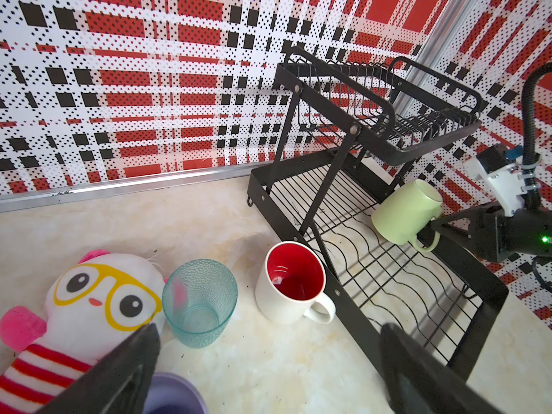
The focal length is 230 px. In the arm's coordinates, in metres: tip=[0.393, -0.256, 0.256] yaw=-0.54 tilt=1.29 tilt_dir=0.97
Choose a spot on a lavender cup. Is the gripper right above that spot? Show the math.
Lavender cup: pixel (172, 394)
Going straight down, the gripper lands: below the picture
Offset right in the picture ≈ -0.048 m
Offset up in the picture ≈ 0.005 m
Picture right, in the arm's axes = (cos(yaw), sin(yaw)) = (cos(-0.54), sin(-0.54)) = (0.858, -0.514)
Picture up, in the arm's axes = (-sin(yaw), cos(yaw)) = (0.514, 0.858)
Move = offset right · picture right + offset up · picture up = -0.048 · (0.858, -0.514) + 0.005 · (0.514, 0.858) = (-0.039, 0.029) m
New position = tip + move = (0.393, -0.256) + (-0.039, 0.029) = (0.354, -0.227) m
Distance to move = √((-0.039)² + 0.029²) = 0.049 m
Lined up (within 0.02 m)? 0.049 ≥ 0.02, so no
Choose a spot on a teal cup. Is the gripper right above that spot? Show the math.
Teal cup: pixel (198, 305)
Going straight down, the gripper lands: below the picture
Offset right in the picture ≈ -0.047 m
Offset up in the picture ≈ 0.113 m
Picture right, in the arm's axes = (cos(yaw), sin(yaw)) = (cos(-0.54), sin(-0.54)) = (0.858, -0.514)
Picture up, in the arm's axes = (-sin(yaw), cos(yaw)) = (0.514, 0.858)
Move = offset right · picture right + offset up · picture up = -0.047 · (0.858, -0.514) + 0.113 · (0.514, 0.858) = (0.018, 0.121) m
New position = tip + move = (0.393, -0.256) + (0.018, 0.121) = (0.411, -0.135) m
Distance to move = √(0.018² + 0.121²) = 0.122 m
Lined up (within 0.02 m)? 0.122 ≥ 0.02, so no
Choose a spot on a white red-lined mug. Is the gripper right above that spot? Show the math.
White red-lined mug: pixel (292, 284)
Going straight down, the gripper lands: below the picture
Offset right in the picture ≈ 0.092 m
Offset up in the picture ≈ 0.156 m
Picture right, in the arm's axes = (cos(yaw), sin(yaw)) = (cos(-0.54), sin(-0.54)) = (0.858, -0.514)
Picture up, in the arm's axes = (-sin(yaw), cos(yaw)) = (0.514, 0.858)
Move = offset right · picture right + offset up · picture up = 0.092 · (0.858, -0.514) + 0.156 · (0.514, 0.858) = (0.159, 0.087) m
New position = tip + move = (0.393, -0.256) + (0.159, 0.087) = (0.552, -0.169) m
Distance to move = √(0.159² + 0.087²) = 0.181 m
Lined up (within 0.02 m)? 0.181 ≥ 0.02, so no
